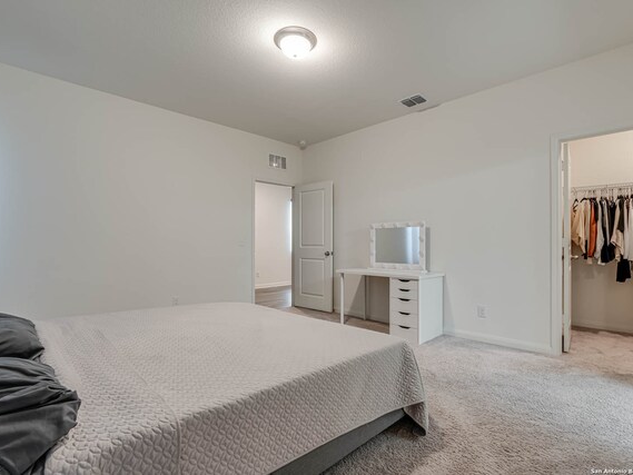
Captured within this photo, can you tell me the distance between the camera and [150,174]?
3784 mm

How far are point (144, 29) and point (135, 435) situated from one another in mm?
2679

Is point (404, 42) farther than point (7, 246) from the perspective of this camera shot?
No

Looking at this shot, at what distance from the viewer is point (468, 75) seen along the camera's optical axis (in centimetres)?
300

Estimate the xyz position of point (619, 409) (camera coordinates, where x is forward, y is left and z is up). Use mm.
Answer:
(1900, -1840, -1047)

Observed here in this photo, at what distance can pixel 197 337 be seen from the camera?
173cm

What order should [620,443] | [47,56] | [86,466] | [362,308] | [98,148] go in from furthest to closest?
1. [362,308]
2. [98,148]
3. [47,56]
4. [620,443]
5. [86,466]

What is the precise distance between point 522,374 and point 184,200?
12.7 ft

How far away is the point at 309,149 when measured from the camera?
206 inches

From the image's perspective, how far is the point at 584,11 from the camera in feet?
7.03

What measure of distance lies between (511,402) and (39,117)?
453 cm

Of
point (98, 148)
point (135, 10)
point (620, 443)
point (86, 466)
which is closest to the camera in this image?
point (86, 466)

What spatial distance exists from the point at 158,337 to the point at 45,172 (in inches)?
98.5

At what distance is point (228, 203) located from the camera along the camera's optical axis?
4419 millimetres

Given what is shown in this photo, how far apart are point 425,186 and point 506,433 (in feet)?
8.80

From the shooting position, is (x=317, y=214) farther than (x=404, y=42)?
Yes

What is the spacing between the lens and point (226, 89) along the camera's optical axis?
3.35 m

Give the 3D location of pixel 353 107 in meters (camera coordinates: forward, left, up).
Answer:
(3.75, -0.43, 1.51)

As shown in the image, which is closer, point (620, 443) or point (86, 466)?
point (86, 466)

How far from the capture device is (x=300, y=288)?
5.25 m

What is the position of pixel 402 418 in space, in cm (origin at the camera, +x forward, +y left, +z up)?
(184, -49, -103)

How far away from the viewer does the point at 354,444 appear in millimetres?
1487

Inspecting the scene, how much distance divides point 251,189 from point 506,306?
11.3 feet
